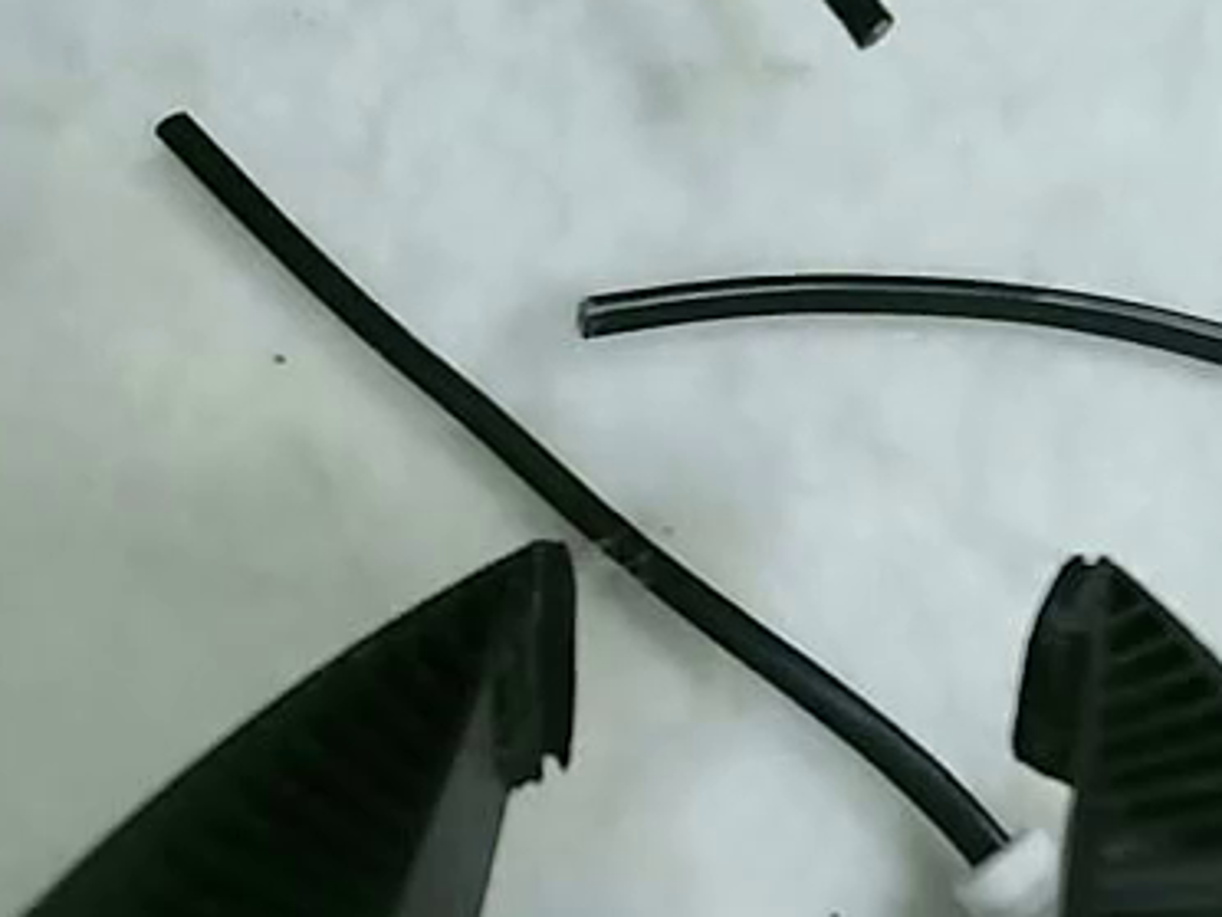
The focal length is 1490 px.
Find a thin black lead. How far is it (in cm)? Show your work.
Location: (543, 458)
Edge pixels: (156, 129), (993, 849)
Size in pixels = √((993 - 156)² + (849 - 129)²) = 1104 px
True size ≈ 13.6 cm
Distance from the camera = focal length · true size / size in pixels = 1490 · 13.6 / 1104 = 18.4 cm
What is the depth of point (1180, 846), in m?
0.094
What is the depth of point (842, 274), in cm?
19.3
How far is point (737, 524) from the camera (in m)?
0.185
